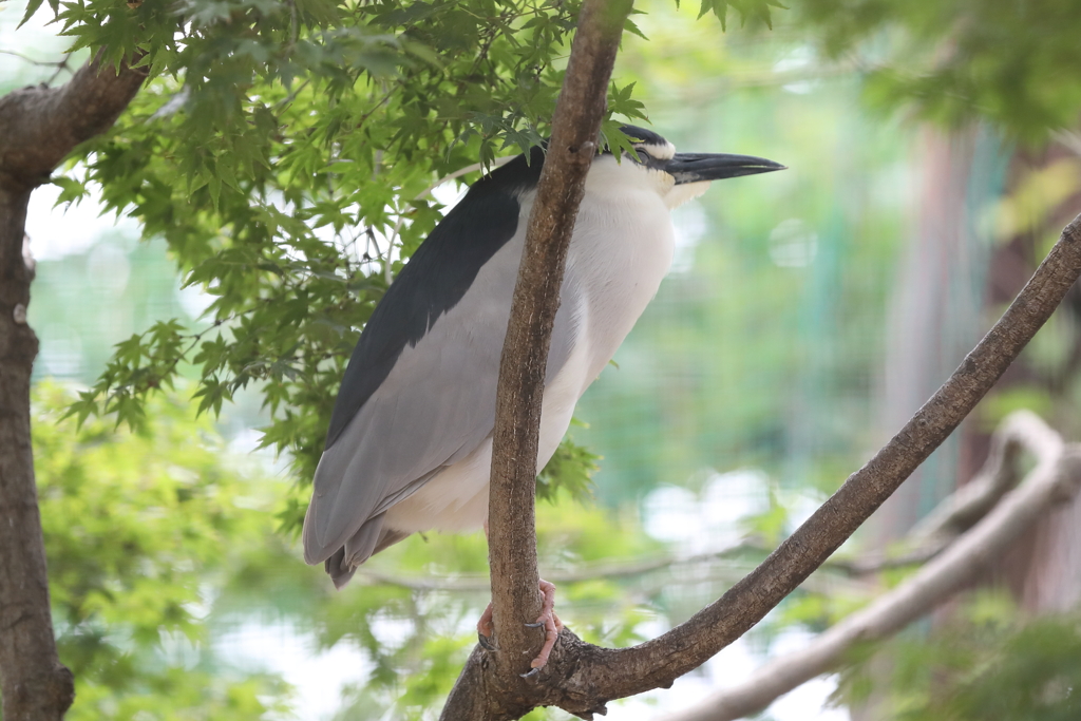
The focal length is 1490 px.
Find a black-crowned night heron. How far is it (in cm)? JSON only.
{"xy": [459, 346], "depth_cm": 95.7}
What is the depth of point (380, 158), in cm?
101.7
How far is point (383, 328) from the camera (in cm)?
95.9
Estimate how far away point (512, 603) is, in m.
0.864
